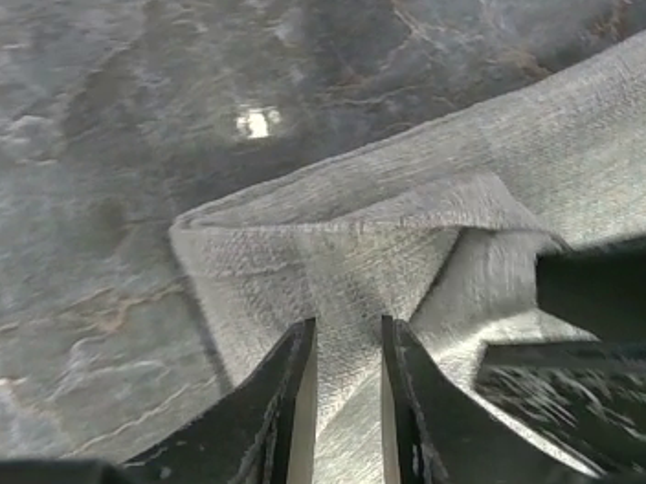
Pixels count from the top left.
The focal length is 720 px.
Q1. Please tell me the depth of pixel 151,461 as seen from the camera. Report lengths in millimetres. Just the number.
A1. 80

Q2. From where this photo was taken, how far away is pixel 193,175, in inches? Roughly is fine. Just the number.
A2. 7

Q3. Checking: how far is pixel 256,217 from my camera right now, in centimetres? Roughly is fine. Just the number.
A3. 17

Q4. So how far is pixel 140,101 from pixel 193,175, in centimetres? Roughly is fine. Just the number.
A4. 2

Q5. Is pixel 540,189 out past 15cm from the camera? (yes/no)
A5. yes

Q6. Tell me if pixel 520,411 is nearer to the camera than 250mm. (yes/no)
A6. yes

